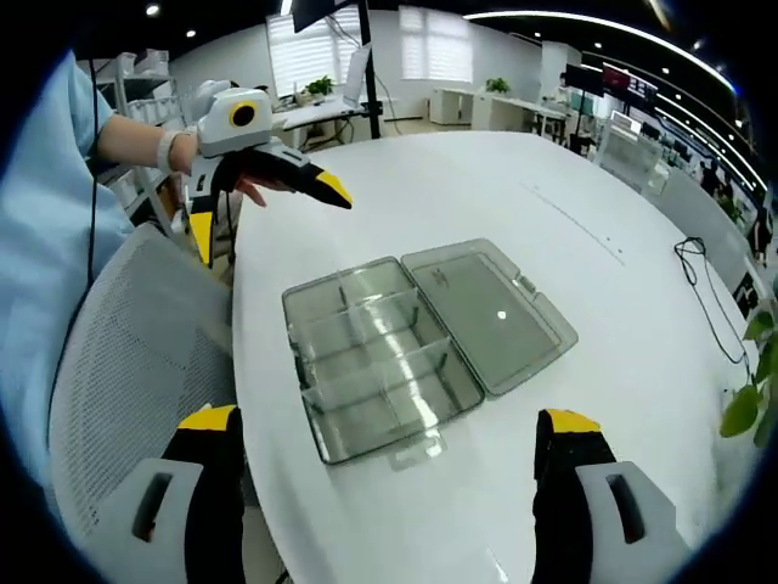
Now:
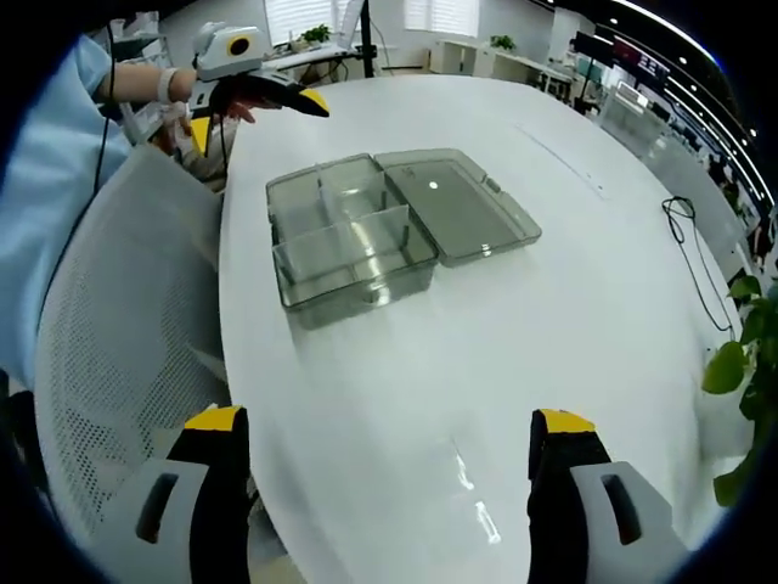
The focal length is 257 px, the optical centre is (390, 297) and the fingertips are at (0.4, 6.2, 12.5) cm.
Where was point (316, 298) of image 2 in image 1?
[357, 456]
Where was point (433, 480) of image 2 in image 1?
out of view
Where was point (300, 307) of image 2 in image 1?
[341, 463]
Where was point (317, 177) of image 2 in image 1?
[339, 285]
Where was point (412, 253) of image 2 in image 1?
[455, 389]
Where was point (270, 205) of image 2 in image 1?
[289, 324]
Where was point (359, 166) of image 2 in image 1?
[385, 272]
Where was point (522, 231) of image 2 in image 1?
[559, 338]
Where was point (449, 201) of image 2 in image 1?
[483, 309]
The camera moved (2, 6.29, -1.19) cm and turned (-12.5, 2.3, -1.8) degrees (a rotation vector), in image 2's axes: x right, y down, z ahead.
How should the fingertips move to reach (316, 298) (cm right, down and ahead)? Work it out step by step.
In image 1: (357, 456)
Lens distortion: too large to triangulate
Depth ≈ 16.8 cm
Right of the camera = (x − centre x) × depth / focal length = (316 − 390) × 16.8 / 257 = -4.8 cm
Down from the camera = (y − centre y) × depth / focal length = (298 − 297) × 16.8 / 257 = 0.1 cm
Offset = (right, down, depth) − fingertips = (-4.8, 0.1, 16.8) − (0.4, 6.2, 12.5) = (-5.2, -6.1, 4.3) cm
Between the fingers? no
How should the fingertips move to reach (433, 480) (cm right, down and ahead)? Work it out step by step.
In image 1: out of view, so can't triangulate
Depth ≈ 14.9 cm
Right of the camera ≈ 3.1 cm
Down from the camera ≈ 13.1 cm
Offset = (right, down, depth) − fingertips = (3.1, 13.1, 14.9) − (0.4, 6.2, 12.5) = (2.7, 6.9, 2.4) cm
Between the fingers? no
